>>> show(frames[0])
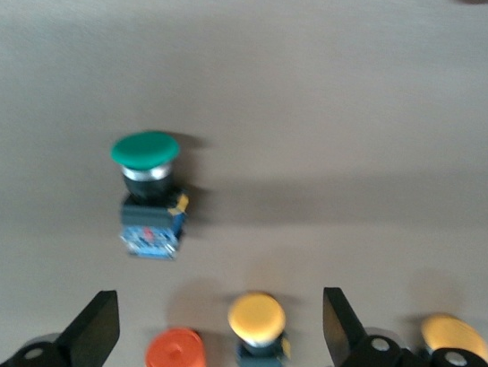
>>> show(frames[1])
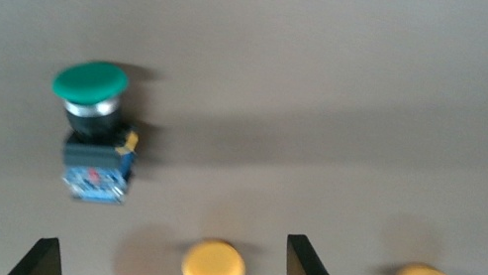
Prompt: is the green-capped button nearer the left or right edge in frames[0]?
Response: left

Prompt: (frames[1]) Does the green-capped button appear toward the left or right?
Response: left

